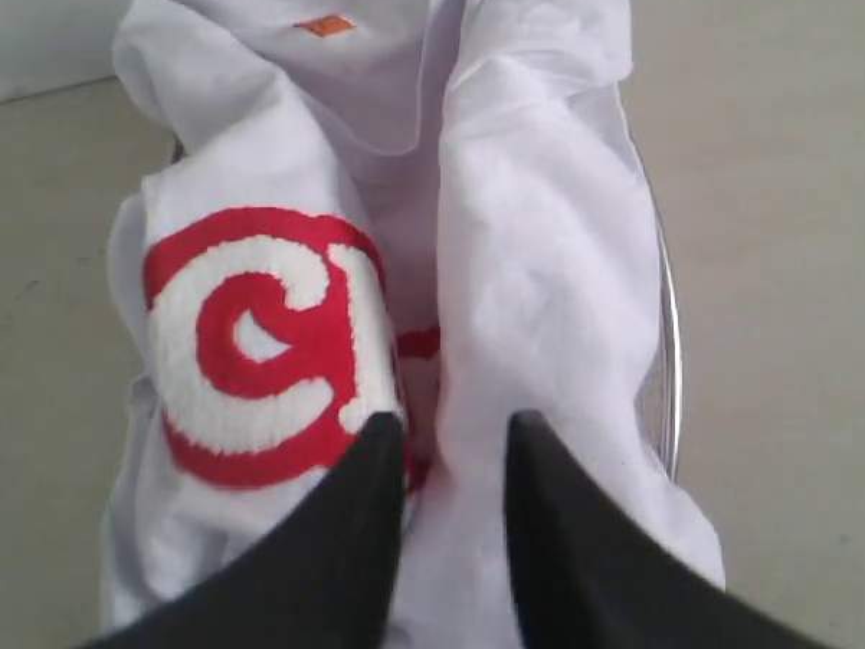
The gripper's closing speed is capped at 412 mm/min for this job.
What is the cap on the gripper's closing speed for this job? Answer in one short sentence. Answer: The closing speed is capped at 412 mm/min.
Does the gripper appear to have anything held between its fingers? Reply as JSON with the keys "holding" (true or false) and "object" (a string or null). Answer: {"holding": false, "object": null}
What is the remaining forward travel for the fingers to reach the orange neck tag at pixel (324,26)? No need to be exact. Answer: Something like 24cm.
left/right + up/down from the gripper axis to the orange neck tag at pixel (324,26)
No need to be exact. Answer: Go 6cm to the left and 6cm up.
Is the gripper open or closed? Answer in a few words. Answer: It looks open.
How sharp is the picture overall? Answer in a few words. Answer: Soft and somewhat blurry.
